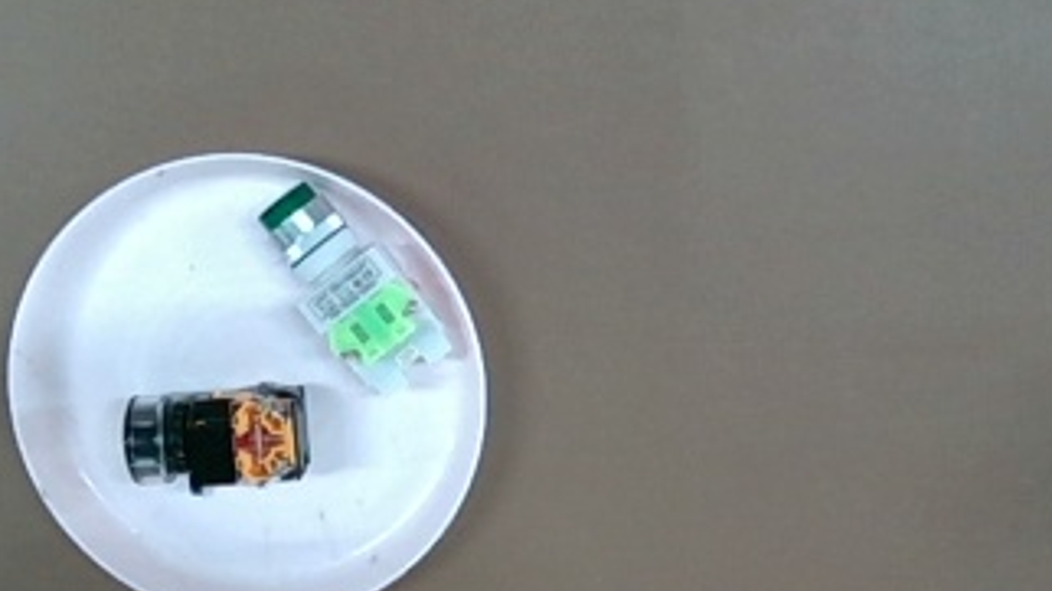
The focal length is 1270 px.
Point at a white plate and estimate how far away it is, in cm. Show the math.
Location: (164, 292)
Edge pixels: (76, 217), (416, 556)
Size in the image = sqrt((416 - 76)^2 + (556 - 217)^2) = 480 px
True size ≈ 18.5 cm
Depth = focal length * true size / size in the image = 1270 * 18.5 / 480 = 48.9 cm
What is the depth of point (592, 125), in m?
0.481
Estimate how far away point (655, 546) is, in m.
0.520
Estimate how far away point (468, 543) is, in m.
0.521
